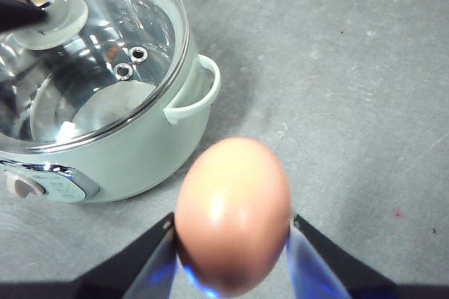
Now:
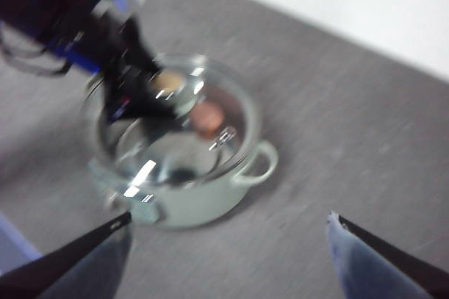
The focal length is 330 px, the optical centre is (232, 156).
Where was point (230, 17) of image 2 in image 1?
out of view
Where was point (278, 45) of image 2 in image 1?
out of view
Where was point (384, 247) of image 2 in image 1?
on the gripper
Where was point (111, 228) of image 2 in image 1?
on the gripper
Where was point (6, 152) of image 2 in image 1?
out of view
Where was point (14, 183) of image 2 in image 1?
out of view
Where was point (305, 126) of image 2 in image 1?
[267, 32]
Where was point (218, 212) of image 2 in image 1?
[170, 164]
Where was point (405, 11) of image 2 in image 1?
out of view
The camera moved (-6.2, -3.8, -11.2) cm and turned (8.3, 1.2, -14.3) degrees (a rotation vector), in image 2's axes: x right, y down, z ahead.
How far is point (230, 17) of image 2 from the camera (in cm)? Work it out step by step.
Same point in image 1: out of view, so can't triangulate
Depth by eye ≈ 82.4 cm
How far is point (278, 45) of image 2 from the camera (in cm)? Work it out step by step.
Same point in image 1: out of view, so can't triangulate
Depth by eye ≈ 76.6 cm
